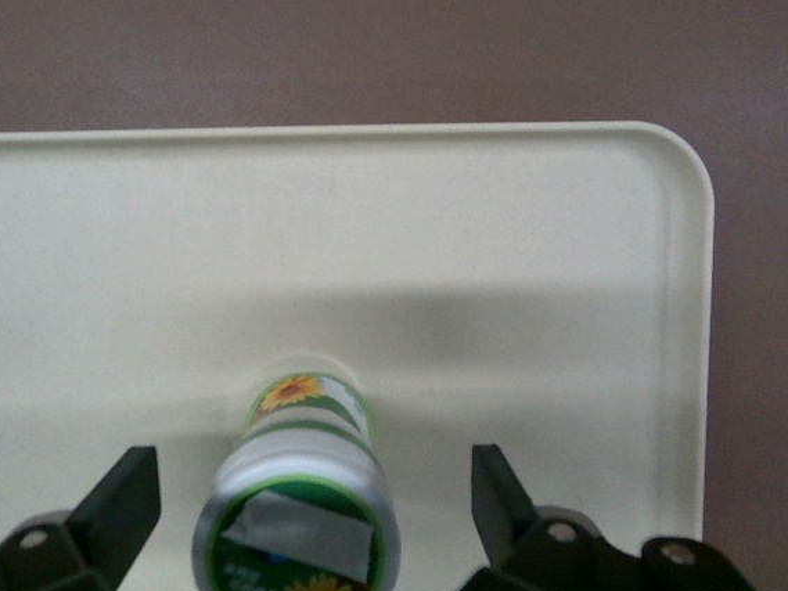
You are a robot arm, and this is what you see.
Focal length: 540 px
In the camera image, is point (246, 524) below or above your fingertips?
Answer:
below
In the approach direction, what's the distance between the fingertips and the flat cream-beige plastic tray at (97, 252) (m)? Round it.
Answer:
0.06 m
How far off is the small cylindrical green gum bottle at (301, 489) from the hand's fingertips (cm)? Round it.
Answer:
2 cm
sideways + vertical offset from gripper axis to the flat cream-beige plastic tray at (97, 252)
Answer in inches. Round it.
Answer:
left: 4 in, then up: 2 in
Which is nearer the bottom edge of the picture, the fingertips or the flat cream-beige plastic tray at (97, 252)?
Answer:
the fingertips
